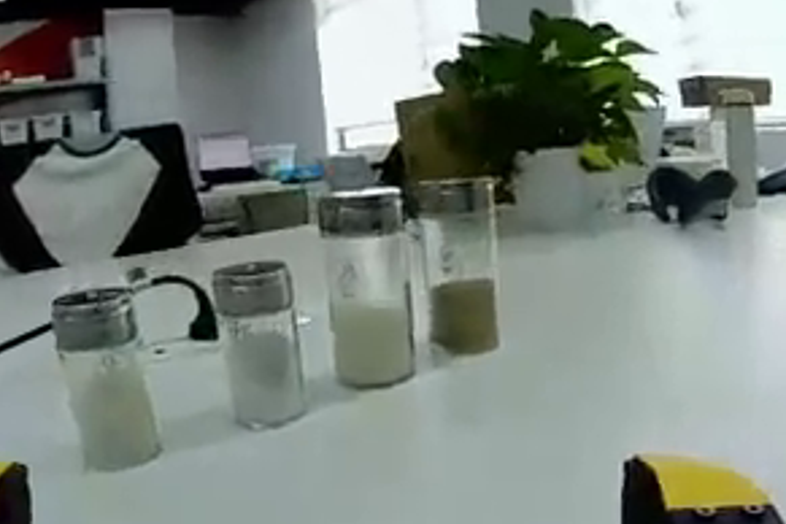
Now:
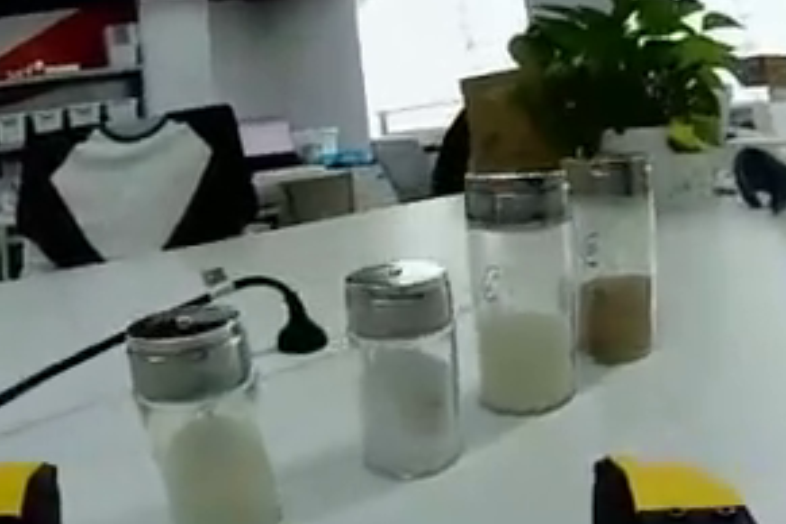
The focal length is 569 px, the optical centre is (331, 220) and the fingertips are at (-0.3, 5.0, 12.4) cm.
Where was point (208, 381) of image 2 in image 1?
[105, 337]
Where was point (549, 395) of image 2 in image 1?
[389, 374]
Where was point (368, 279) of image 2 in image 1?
[234, 272]
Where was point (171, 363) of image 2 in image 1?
[79, 322]
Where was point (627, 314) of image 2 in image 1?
[471, 312]
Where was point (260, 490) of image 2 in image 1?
[145, 428]
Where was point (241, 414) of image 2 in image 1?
[131, 363]
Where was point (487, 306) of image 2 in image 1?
[343, 301]
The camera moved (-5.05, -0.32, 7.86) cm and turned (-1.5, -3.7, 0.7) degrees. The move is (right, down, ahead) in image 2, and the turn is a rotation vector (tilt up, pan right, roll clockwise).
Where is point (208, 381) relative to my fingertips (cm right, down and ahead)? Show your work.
In image 1: (105, 337)
Lens distortion: too large to triangulate
Depth by eye ≈ 18.2 cm
Right of the camera ≈ -4.1 cm
Down from the camera ≈ 5.4 cm
Offset = (right, down, depth) − fingertips = (-4.1, 5.4, 18.2) − (-0.3, 5.0, 12.4) = (-3.8, 0.4, 5.8) cm
Between the fingers? no
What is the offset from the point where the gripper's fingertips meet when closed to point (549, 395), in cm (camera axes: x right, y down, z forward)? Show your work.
In image 1: (389, 374)
Lens distortion: too large to triangulate
Depth by eye ≈ 26.5 cm
Right of the camera ≈ 11.1 cm
Down from the camera ≈ 8.9 cm
Offset = (right, down, depth) − fingertips = (11.1, 8.9, 26.5) − (-0.3, 5.0, 12.4) = (11.4, 3.9, 14.1) cm
Between the fingers? no
